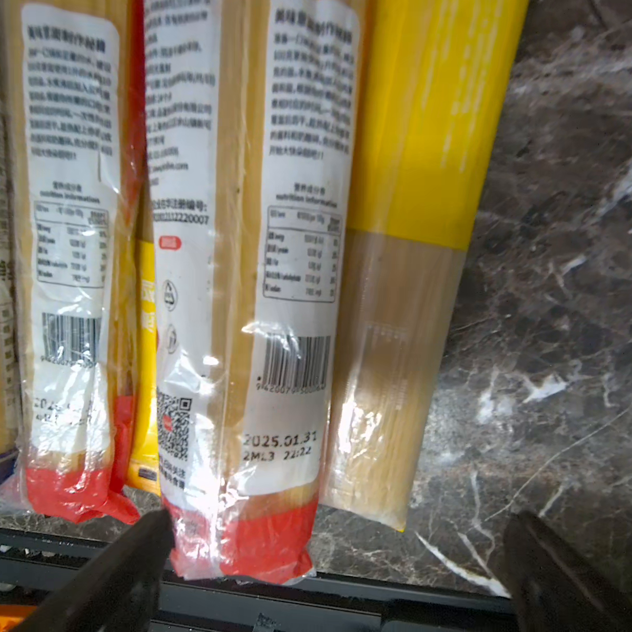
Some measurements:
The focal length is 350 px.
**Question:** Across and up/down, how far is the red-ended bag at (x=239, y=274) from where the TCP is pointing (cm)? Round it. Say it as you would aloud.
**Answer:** three centimetres left and five centimetres up

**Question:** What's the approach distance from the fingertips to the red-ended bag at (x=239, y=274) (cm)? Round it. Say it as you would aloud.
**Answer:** six centimetres

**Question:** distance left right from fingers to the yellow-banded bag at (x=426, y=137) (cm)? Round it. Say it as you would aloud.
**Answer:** four centimetres right

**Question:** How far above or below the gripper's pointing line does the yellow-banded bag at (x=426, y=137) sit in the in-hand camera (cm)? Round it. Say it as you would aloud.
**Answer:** nine centimetres up

